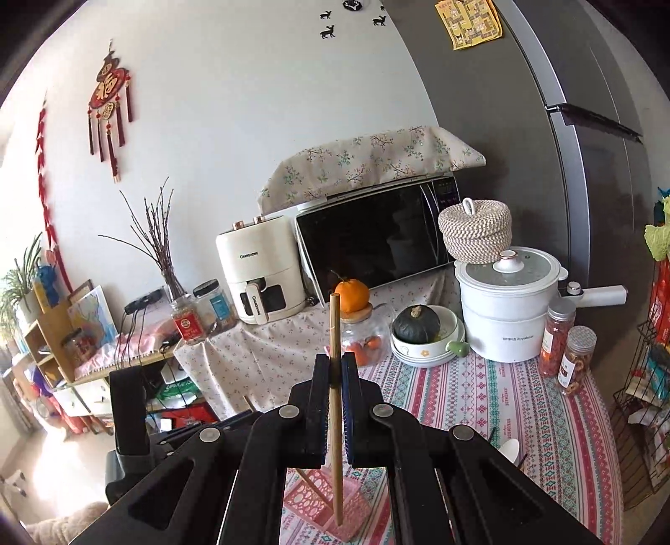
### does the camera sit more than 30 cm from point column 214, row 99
Yep

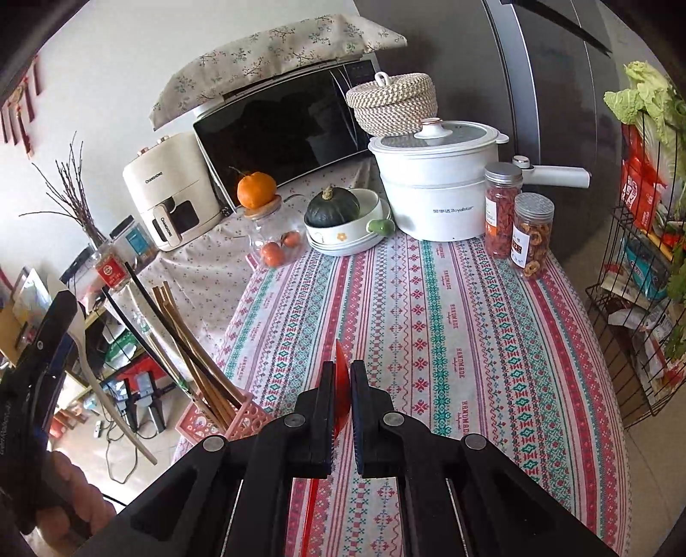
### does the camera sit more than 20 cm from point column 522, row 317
Yep

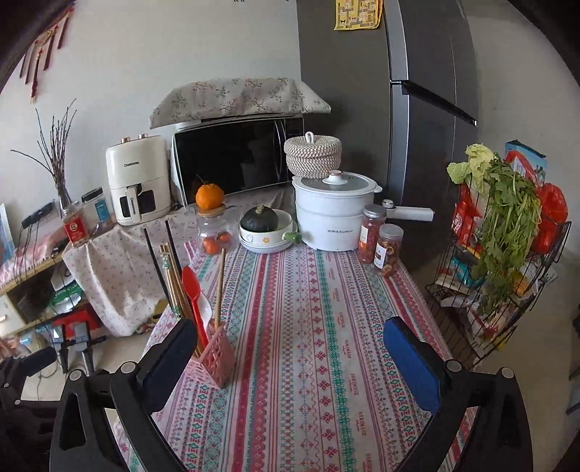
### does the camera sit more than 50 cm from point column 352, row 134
Yep

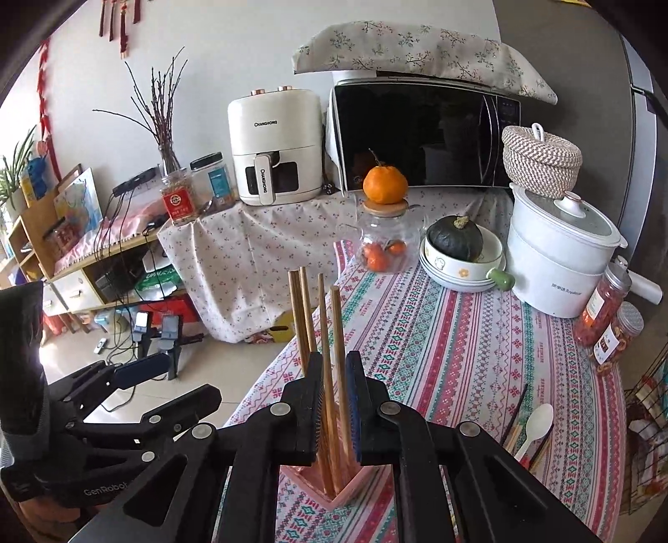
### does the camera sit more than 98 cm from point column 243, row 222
Nope

